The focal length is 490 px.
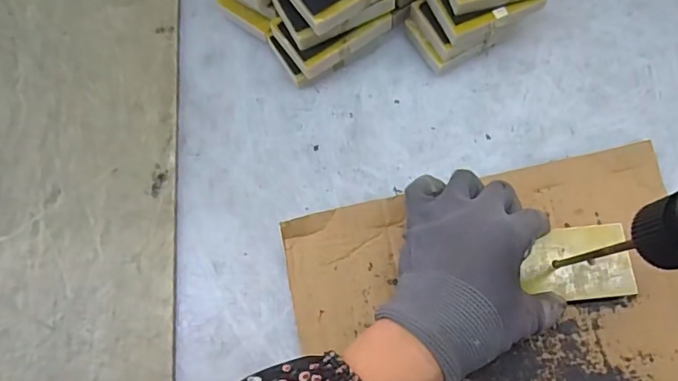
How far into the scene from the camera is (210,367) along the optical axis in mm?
343

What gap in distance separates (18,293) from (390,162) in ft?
0.909

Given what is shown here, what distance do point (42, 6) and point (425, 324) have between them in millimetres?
411

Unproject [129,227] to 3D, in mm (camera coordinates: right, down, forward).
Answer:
(-148, 26, 374)

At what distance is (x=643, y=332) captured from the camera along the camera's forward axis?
12.81 inches

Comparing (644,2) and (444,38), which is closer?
(444,38)

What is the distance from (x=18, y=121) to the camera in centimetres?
40.6

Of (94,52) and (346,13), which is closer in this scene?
(346,13)

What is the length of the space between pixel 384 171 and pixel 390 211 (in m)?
0.036

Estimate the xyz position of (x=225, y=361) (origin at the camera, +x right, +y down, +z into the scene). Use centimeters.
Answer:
(-7.5, 11.5, 34.4)

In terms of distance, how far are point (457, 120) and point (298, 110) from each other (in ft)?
0.417

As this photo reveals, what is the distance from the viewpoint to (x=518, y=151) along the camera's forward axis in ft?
1.234

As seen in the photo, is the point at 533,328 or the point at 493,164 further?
the point at 493,164

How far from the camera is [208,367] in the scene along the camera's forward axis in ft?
1.124

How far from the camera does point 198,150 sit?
0.398 m

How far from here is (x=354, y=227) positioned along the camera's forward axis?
0.359m

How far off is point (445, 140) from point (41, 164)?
0.306 m

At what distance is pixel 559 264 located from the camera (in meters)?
0.324

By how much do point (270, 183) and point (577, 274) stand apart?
23.2 centimetres

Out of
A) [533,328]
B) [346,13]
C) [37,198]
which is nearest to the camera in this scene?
[533,328]

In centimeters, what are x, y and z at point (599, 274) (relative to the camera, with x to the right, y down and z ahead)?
(18.0, 5.8, 32.1)

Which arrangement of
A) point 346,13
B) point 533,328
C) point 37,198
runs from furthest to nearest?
point 37,198
point 346,13
point 533,328

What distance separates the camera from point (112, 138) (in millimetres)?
398
